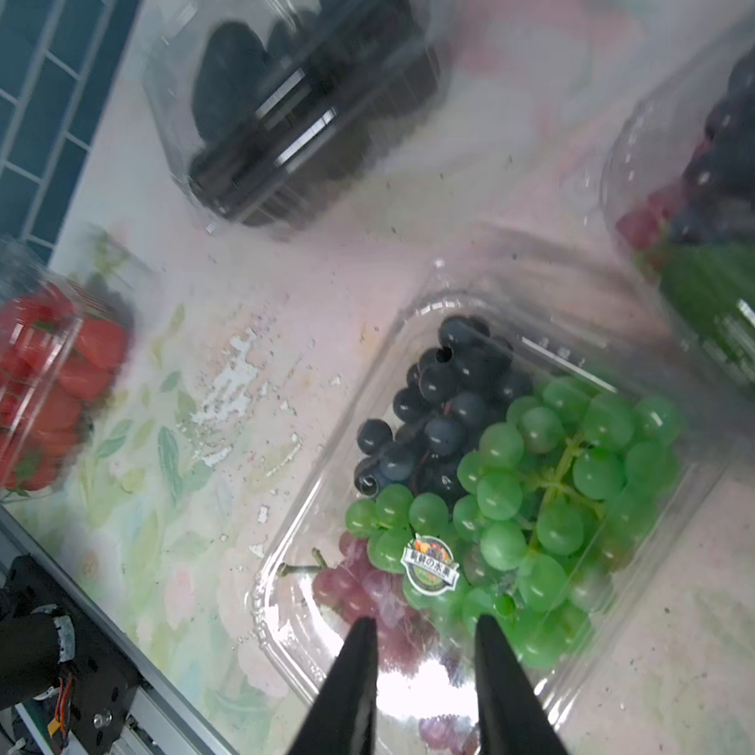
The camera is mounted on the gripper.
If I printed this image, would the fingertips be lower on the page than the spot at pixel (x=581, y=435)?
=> Yes.
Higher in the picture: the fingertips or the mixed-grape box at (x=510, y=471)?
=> The mixed-grape box at (x=510, y=471) is higher in the picture.
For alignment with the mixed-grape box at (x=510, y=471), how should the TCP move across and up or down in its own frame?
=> The sideways and vertical offset from the gripper's axis to the mixed-grape box at (x=510, y=471) is 3.9 centimeters to the right and 2.1 centimeters down.
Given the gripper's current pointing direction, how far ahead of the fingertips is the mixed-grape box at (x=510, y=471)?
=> The along-axis distance from the fingertips to the mixed-grape box at (x=510, y=471) works out to 8.5 centimeters.
